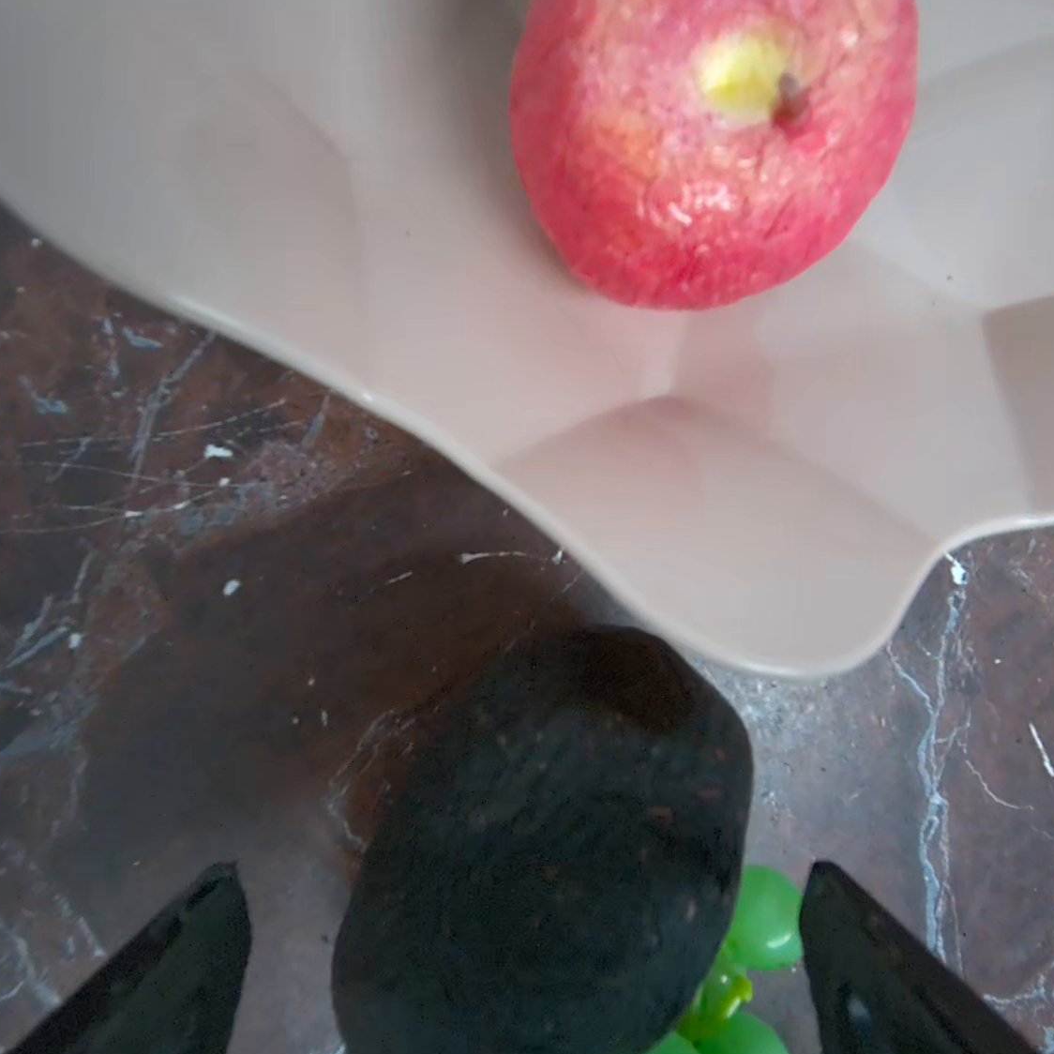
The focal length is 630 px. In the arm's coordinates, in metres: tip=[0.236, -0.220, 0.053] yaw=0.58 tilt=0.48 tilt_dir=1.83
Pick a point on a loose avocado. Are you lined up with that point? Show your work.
Loose avocado: pixel (541, 858)
Where the gripper would land: (517, 905)
Offset right in the picture ≈ 0.002 m
Offset up in the picture ≈ 0.011 m
Picture right, in the arm's axes = (cos(yaw), sin(yaw)) = (cos(0.58), sin(0.58)) = (0.836, 0.548)
Picture up, in the arm's axes = (-sin(yaw), cos(yaw)) = (-0.548, 0.836)
Move = offset right × picture right + offset up × picture up = 0.002 × (0.836, 0.548) + 0.011 × (-0.548, 0.836) = (-0.004, 0.010) m
Goal = tip + move = (0.236, -0.220) + (-0.004, 0.010) = (0.232, -0.210) m
Distance to move = √((-0.004)² + 0.010²) = 0.011 m
Lined up (within 0.02 m)? 0.011 < 0.02, so yes
